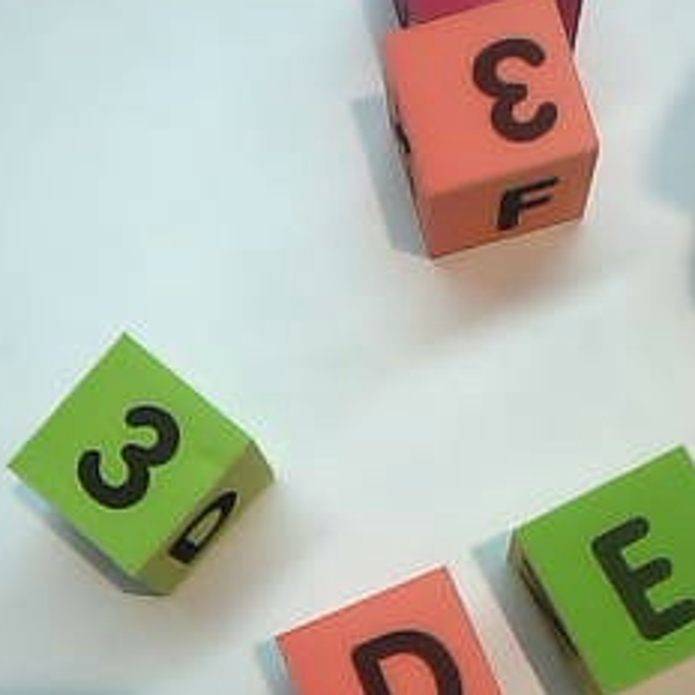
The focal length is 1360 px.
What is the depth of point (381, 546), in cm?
41.4
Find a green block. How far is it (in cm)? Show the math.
Position in the image: (639, 570)
Edge pixels: (594, 488), (684, 661)
Size in pixels = sqrt((684 - 594)^2 + (661 - 488)^2) = 195 px
True size ≈ 5.0 cm
Depth = focal length * true size / size in pixels = 1360 * 5.0 / 195 = 34.9 cm
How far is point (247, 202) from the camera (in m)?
0.439
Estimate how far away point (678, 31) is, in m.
0.437
